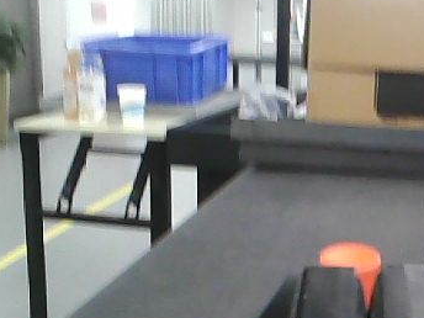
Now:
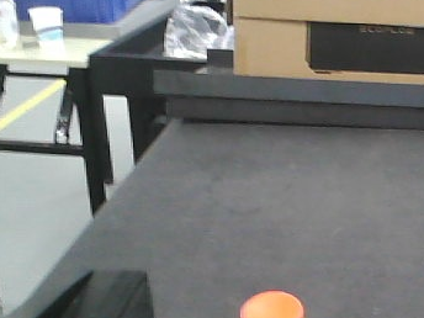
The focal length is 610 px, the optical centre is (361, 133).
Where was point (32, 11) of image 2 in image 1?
[120, 88]
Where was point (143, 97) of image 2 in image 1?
[213, 170]
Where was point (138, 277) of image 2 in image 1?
on the gripper
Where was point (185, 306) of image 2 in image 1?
[256, 292]
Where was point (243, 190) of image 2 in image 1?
[312, 215]
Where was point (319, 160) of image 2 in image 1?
[386, 198]
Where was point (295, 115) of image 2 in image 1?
[361, 163]
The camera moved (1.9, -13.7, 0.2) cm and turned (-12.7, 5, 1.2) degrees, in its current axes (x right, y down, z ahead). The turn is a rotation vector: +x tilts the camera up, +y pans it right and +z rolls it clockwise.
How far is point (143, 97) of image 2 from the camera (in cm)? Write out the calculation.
Same point in image 1: (213, 170)
Lens distortion: small
With the camera's turn undone = (213, 170) rotated by (12.7, -5, -1.2) degrees = (153, 37)
Parallax in y = 37 − 97 = -60 px
Pixels from centre = 37 − 133 = -96 px
Depth = (focal length × move down − pixels from centre × move ahead) / parallax = (610 × (-13.7) − (-96) × 0.2) / (-60) = (-8357 − (-19.2)) / (-60) = -8337.8 / (-60) = 139.0 cm
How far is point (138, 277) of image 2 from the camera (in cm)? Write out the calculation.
Same point in image 1: it moves with the camera, so can't triangulate
Estimated depth ≈ 10.6 cm
